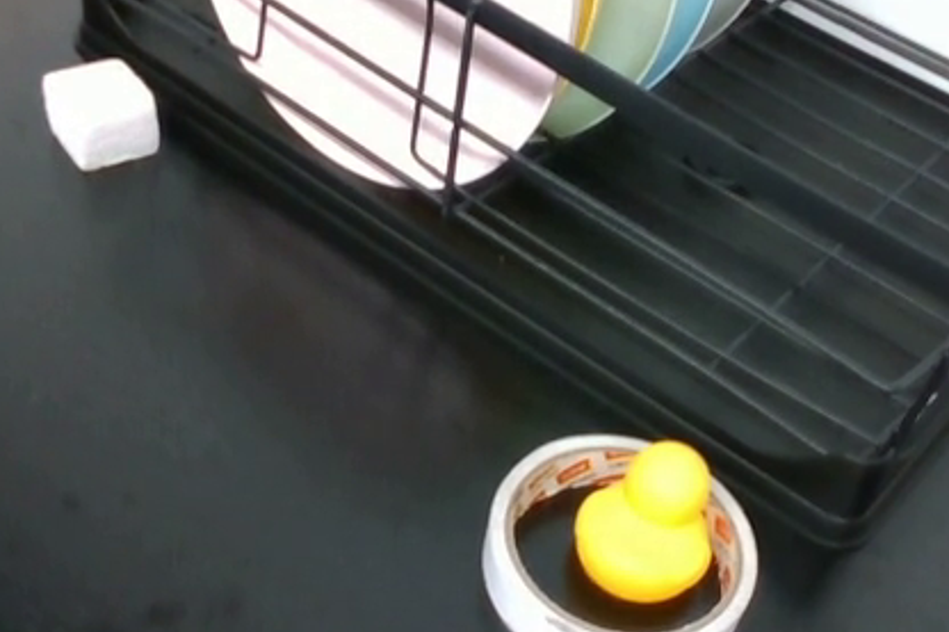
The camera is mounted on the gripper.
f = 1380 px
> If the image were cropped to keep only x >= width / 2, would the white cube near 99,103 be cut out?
yes
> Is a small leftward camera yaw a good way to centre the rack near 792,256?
no
